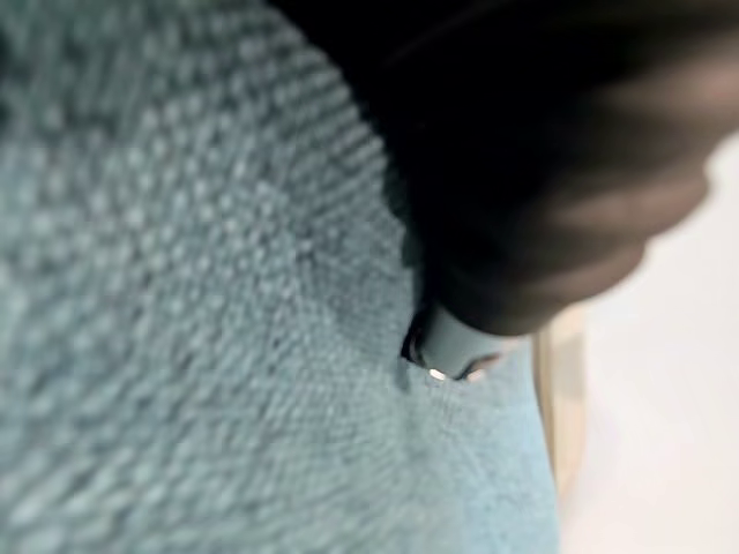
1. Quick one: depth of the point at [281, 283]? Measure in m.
0.065m
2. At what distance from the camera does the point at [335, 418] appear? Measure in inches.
3.1in
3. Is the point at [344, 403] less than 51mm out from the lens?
no
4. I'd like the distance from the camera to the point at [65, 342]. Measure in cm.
4.4cm
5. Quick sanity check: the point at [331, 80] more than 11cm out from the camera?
no
